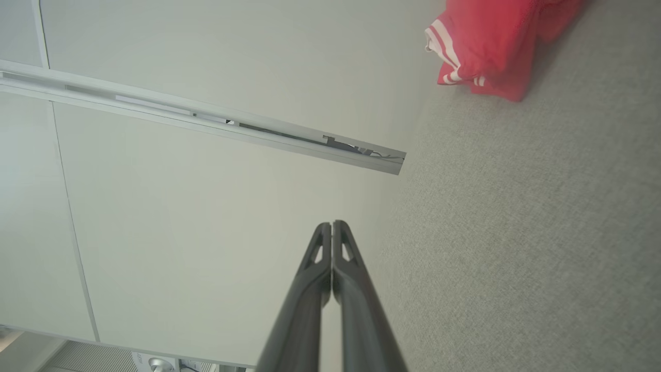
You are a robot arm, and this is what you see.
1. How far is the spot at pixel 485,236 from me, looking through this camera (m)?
Roughly 0.198m.
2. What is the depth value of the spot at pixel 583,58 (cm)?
Roughly 15.1cm from the viewpoint.
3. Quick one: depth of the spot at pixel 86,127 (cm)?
56.5cm from the camera.
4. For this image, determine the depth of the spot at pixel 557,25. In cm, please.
16.6cm.
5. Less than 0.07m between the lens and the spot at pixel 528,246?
No.
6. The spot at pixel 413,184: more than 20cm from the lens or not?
Yes.
